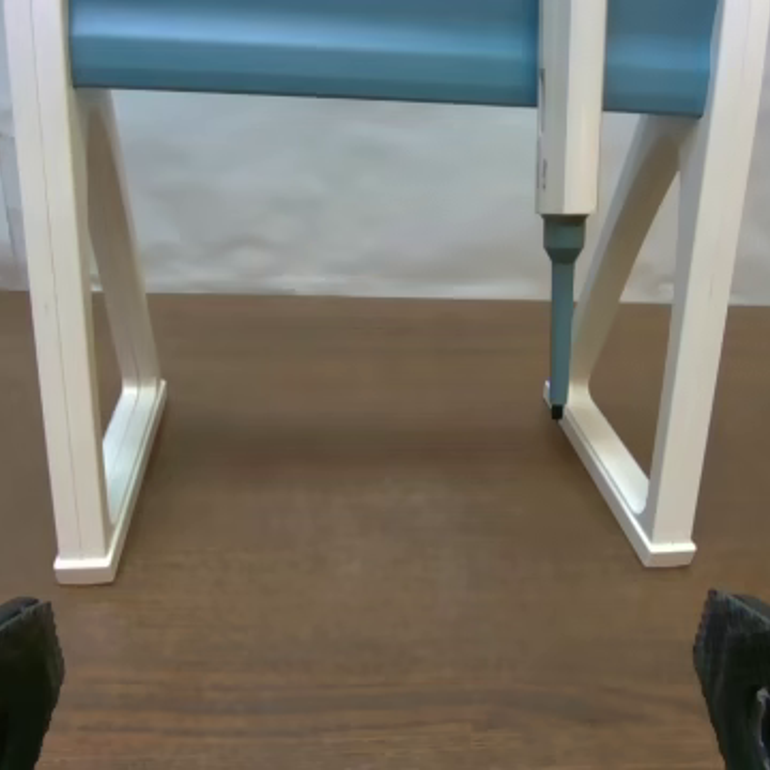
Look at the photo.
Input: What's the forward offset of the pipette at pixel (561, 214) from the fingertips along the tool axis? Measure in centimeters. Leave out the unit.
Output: 20.6
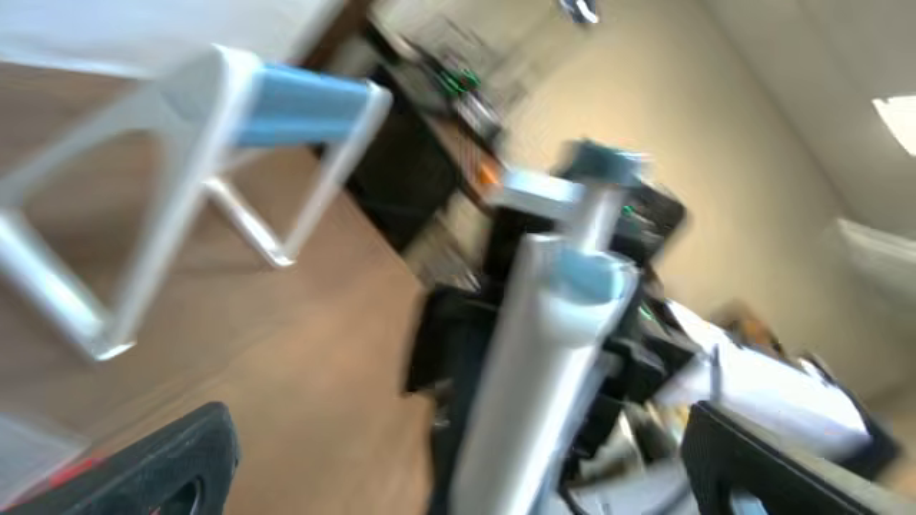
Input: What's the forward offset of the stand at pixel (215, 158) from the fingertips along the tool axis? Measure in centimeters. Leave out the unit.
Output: 25.9
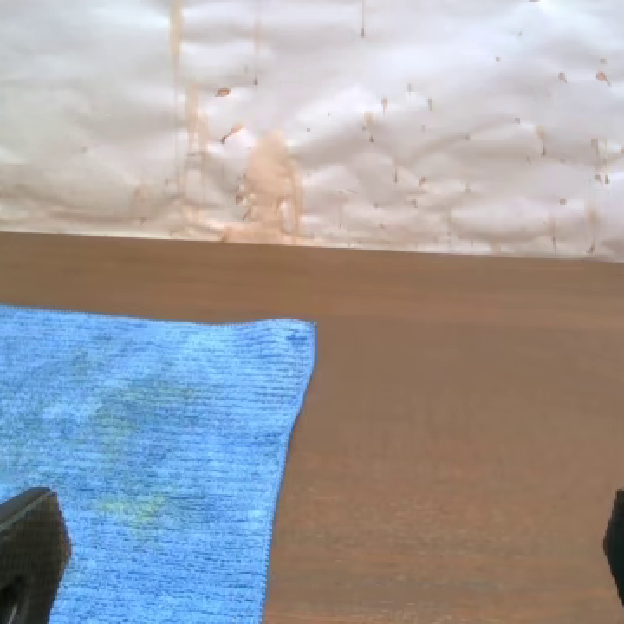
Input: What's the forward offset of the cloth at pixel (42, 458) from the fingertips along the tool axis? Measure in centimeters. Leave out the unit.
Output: 17.8
